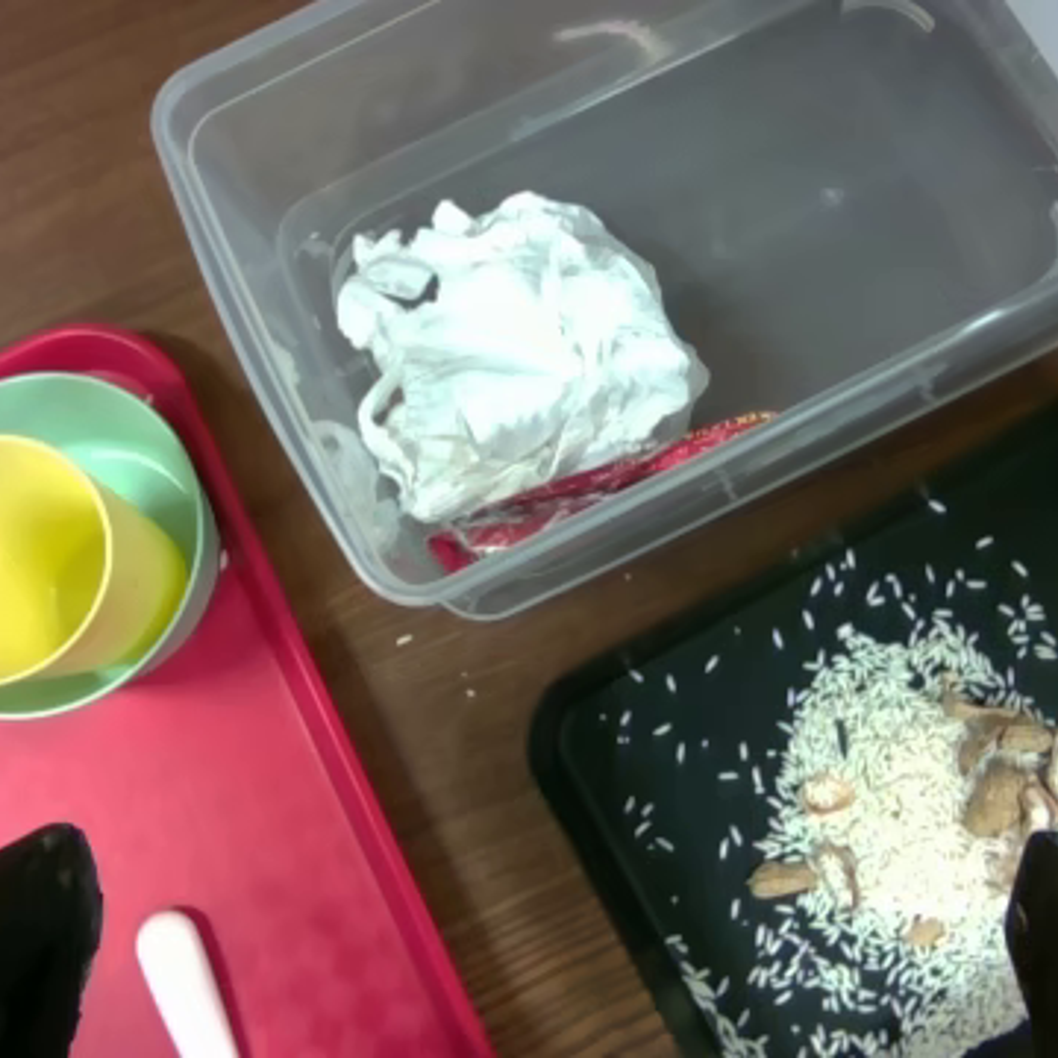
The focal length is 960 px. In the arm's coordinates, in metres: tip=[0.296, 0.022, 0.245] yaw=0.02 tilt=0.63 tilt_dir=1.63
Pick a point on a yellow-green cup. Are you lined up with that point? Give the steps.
Yellow-green cup: pixel (22, 571)
Going straight down, the gripper lands at: (576, 768)
Gap right in the picture ≈ -0.191 m
Gap up in the picture ≈ 0.066 m
Picture right, in the arm's axes = (cos(yaw), sin(yaw)) = (cos(0.02), sin(0.02)) = (1.000, 0.020)
Picture up, in the arm's axes = (-sin(yaw), cos(yaw)) = (-0.020, 1.000)
Move = gap right × picture right + gap up × picture up = -0.191 × (1.000, 0.020) + 0.066 × (-0.020, 1.000) = (-0.192, 0.062) m
Target = tip + move = (0.296, 0.022) + (-0.192, 0.062) = (0.104, 0.084) m
Distance to move = √((-0.192)² + 0.062²) = 0.202 m
Lined up (within 0.02 m)? 0.202 ≥ 0.02, so no
